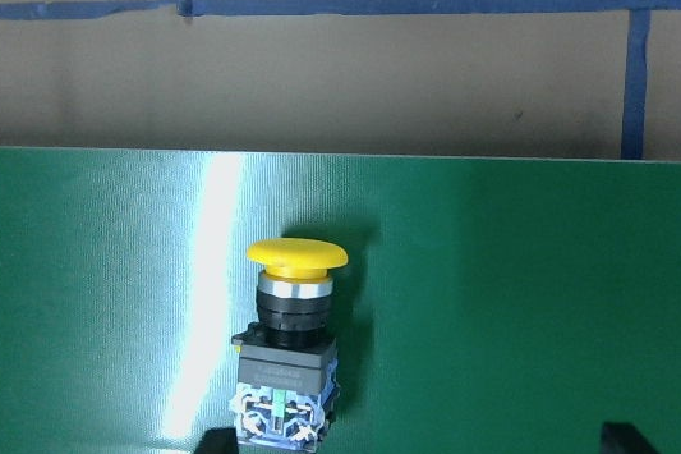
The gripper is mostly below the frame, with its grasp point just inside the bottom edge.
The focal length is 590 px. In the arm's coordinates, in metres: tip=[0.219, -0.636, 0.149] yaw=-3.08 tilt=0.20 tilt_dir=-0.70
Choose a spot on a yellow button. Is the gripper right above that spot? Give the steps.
Yellow button: pixel (288, 257)
Going straight down, the gripper lands at: (431, 370)
Gap right in the picture ≈ -0.051 m
Gap up in the picture ≈ 0.048 m
Picture right, in the arm's axes = (cos(yaw), sin(yaw)) = (cos(-3.08), sin(-3.08)) = (-0.998, -0.062)
Picture up, in the arm's axes = (-sin(yaw), cos(yaw)) = (0.062, -0.998)
Move = gap right · picture right + gap up · picture up = -0.051 · (-0.998, -0.062) + 0.048 · (0.062, -0.998) = (0.054, -0.045) m
New position = tip + move = (0.219, -0.636) + (0.054, -0.045) = (0.273, -0.681) m
Length of the move = √(0.054² + (-0.045)²) = 0.070 m
Lined up (within 0.02 m)? 0.070 ≥ 0.02, so no
